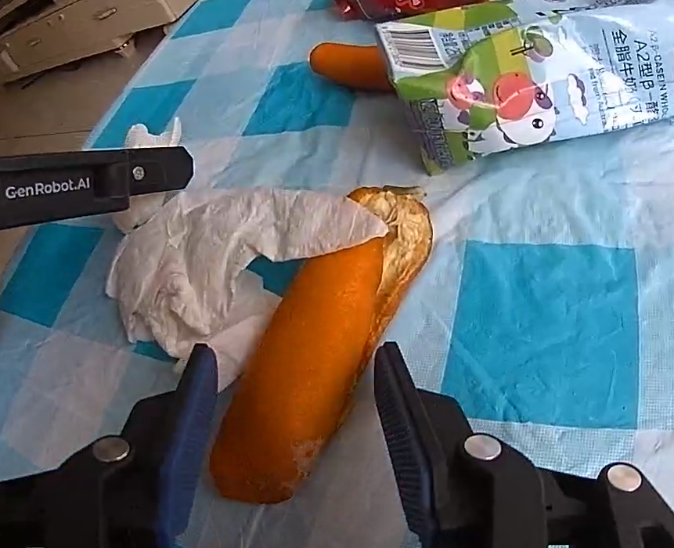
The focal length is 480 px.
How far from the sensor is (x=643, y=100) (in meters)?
0.133

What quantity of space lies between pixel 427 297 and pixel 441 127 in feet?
0.172

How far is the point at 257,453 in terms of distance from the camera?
0.381ft

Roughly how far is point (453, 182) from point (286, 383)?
9.1 cm

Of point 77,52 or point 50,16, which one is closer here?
point 50,16

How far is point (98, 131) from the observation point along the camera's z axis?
0.268 m

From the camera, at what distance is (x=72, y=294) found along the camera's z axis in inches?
7.59

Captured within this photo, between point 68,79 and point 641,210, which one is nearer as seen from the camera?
point 641,210

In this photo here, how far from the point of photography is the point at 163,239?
174 millimetres

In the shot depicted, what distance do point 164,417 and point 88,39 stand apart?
6.000 feet

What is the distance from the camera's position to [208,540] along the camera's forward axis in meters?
0.119

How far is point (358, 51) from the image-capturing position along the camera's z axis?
194 millimetres

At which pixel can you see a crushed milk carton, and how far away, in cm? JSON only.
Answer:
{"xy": [546, 84], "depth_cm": 13.4}

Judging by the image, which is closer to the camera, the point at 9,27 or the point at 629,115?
the point at 629,115

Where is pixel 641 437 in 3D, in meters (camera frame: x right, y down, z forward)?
(0.077, 0.042, 0.099)

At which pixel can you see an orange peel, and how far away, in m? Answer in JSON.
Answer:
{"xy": [318, 356], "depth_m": 0.121}

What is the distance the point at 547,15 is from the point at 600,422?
0.132 m

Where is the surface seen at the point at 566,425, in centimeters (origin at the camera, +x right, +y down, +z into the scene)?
(5.9, 3.9, 10.9)

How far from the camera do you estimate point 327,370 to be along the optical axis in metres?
0.120
